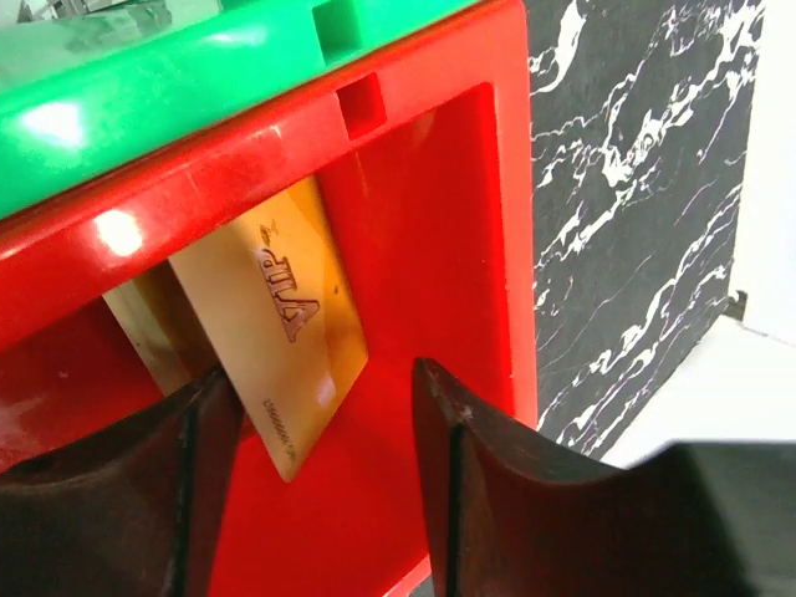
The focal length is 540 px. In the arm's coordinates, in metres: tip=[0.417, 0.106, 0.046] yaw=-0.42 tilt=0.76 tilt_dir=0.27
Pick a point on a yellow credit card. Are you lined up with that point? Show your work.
Yellow credit card: pixel (260, 273)
Going straight down, the gripper lands at: (311, 358)
Gap right in the image: about -0.016 m
Gap up in the image: about 0.030 m
Image right, in the arm's axes = (cos(yaw), sin(yaw)) = (cos(-0.42), sin(-0.42)) = (0.913, -0.408)
Image up, in the arm's axes = (-sin(yaw), cos(yaw)) = (0.408, 0.913)
Move = gap right * image right + gap up * image up = -0.016 * (0.913, -0.408) + 0.030 * (0.408, 0.913) = (-0.002, 0.034) m
Goal = tip + move = (0.417, 0.106) + (-0.002, 0.034) = (0.415, 0.140) m
Length of the move = sqrt((-0.002)^2 + 0.034^2) = 0.034 m
Lined up (within 0.02 m)? 0.034 >= 0.02, so no
